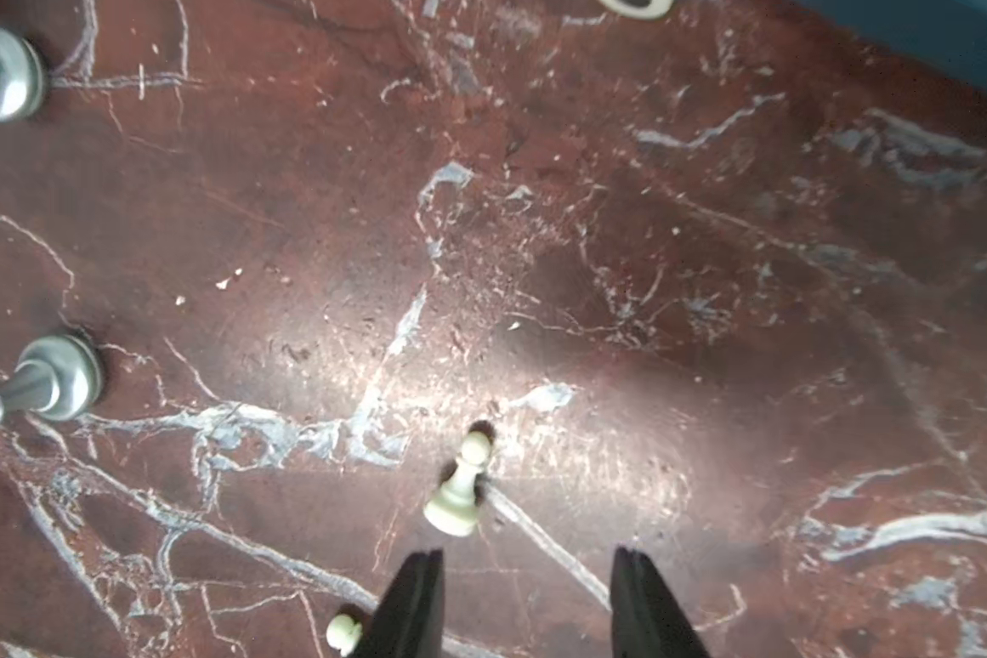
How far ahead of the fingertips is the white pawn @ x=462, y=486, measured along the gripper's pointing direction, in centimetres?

Around 5.4 centimetres forward.

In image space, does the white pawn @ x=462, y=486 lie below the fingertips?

No.

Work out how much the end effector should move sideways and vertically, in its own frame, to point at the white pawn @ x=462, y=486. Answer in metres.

The in-plane displacement from the gripper axis to the white pawn @ x=462, y=486 amounts to 0.018 metres left and 0.038 metres down.

